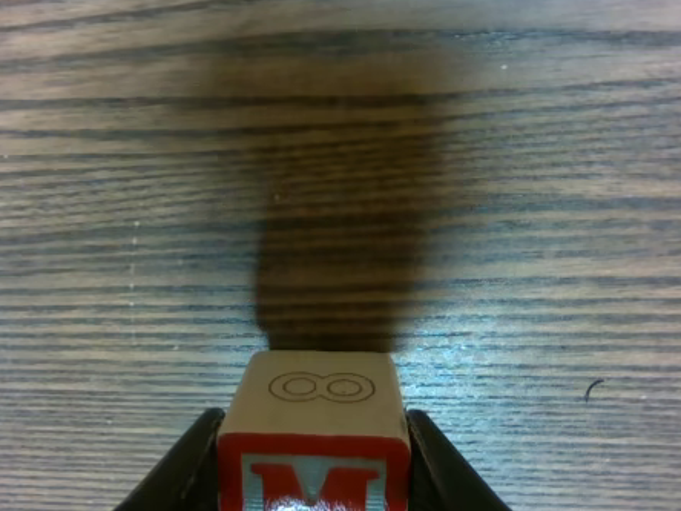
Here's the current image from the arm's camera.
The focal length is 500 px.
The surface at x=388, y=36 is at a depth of 8.8 centimetres.
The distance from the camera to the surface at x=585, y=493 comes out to 12.4 centimetres.
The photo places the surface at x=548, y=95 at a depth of 9.1 centimetres.
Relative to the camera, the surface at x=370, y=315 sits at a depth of 10.9 centimetres.
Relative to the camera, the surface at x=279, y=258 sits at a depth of 10.5 centimetres.
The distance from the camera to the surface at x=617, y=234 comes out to 10.0 centimetres.
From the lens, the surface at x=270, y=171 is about 9.8 centimetres away.
